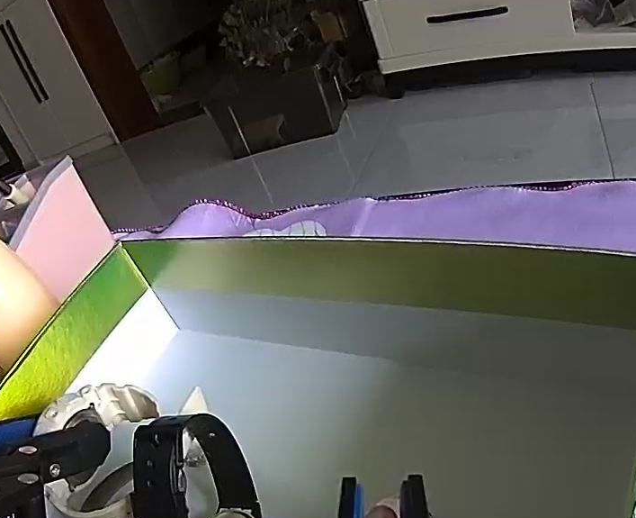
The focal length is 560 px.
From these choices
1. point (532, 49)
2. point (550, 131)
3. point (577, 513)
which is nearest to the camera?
point (577, 513)

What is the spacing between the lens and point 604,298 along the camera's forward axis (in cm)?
17.5

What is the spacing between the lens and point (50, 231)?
430mm

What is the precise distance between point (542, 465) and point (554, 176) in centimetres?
108.5

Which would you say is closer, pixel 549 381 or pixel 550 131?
pixel 549 381

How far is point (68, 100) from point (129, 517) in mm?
2779

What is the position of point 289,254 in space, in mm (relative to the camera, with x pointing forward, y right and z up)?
(244, -13, 2)

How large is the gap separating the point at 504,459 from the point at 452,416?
0.032m

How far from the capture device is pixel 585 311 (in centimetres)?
18.3

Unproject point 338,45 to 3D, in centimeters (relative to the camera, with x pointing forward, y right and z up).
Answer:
(176.0, 5.3, 71.7)

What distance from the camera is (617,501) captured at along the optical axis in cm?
16.3

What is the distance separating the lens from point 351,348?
0.269 meters

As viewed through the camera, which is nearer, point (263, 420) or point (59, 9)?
point (263, 420)

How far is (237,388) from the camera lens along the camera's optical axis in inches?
11.18

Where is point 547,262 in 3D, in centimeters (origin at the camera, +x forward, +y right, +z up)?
(18.0, 7.8, 0.0)

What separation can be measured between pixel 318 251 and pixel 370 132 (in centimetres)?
143.9

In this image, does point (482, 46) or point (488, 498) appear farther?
point (482, 46)

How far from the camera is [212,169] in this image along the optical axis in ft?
6.028

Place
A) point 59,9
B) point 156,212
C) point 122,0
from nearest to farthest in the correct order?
point 156,212 → point 59,9 → point 122,0

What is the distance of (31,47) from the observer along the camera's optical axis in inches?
92.99

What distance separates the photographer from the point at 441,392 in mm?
234

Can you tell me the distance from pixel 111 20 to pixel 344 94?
147.2 cm

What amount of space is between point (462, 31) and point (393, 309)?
1.515 metres
